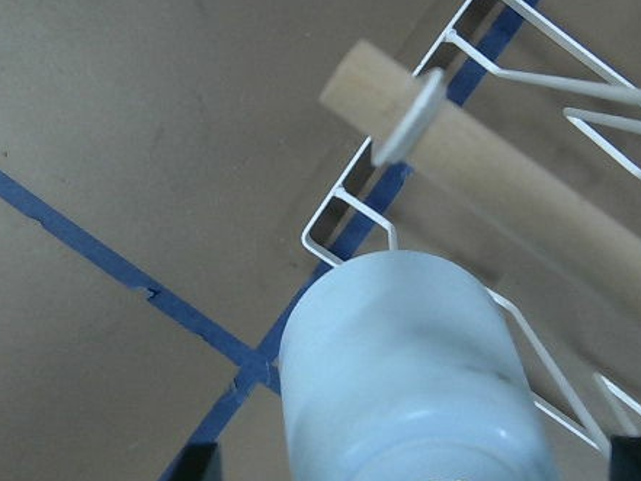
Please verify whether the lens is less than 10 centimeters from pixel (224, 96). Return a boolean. False
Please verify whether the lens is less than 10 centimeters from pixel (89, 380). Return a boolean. False
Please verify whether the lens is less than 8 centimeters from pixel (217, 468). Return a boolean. False
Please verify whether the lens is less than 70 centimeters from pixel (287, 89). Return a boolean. True
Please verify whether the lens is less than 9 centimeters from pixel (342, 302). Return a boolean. False
